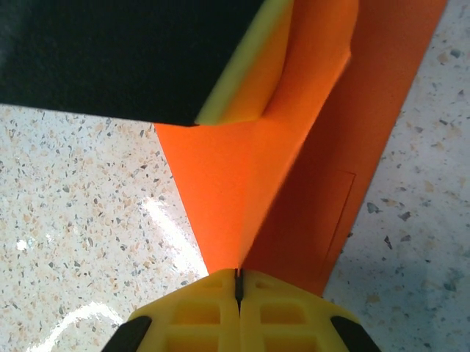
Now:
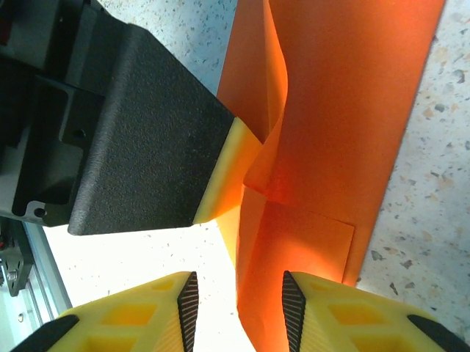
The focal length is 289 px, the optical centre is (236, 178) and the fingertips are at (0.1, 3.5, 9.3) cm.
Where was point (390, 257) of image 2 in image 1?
[387, 209]
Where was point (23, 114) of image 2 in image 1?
out of view
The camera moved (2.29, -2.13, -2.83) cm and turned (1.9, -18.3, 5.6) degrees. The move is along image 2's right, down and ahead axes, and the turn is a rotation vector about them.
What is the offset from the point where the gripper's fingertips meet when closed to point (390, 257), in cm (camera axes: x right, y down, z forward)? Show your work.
In image 1: (387, 209)
Lens distortion: small
Corrected for the turn = (387, 209) rotated by (-1.9, 18.3, -5.6) degrees = (539, 204)
Parallax in x = 539 - 390 = 149 px
Pixels from centre = 539 - 236 = 303 px
Depth = (focal length · move right - pixels from centre · move ahead) / parallax = (289 · 2.29 - 303 · (-2.83)) / 149 = (661.81 - (-857.49)) / 149 = 1519.3 / 149 = 10.2 cm
Right of the camera = (x - centre x) · depth / focal length = (390 - 236) · 10.2 / 289 = 5.4 cm
Down from the camera = (y - centre y) · depth / focal length = (257 - 178) · 10.2 / 289 = 2.8 cm
Offset = (right, down, depth) - fingertips = (5.4, 2.8, 10.2) - (0.1, 3.5, 9.3) = (5.3, -0.7, 0.9) cm
Is that point where the fingertips would close? no
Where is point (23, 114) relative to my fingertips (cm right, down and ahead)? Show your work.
In image 1: out of view, so can't triangulate
Depth by eye ≈ 7.4 cm
Right of the camera = (x - centre x) · depth / focal length = (23 - 236) · 7.4 / 289 = -5.5 cm
Down from the camera = (y - centre y) · depth / focal length = (114 - 178) · 7.4 / 289 = -1.6 cm
Offset = (right, down, depth) - fingertips = (-5.5, -1.6, 7.4) - (0.1, 3.5, 9.3) = (-5.6, -5.1, -1.9) cm
Is that point where the fingertips would close? no
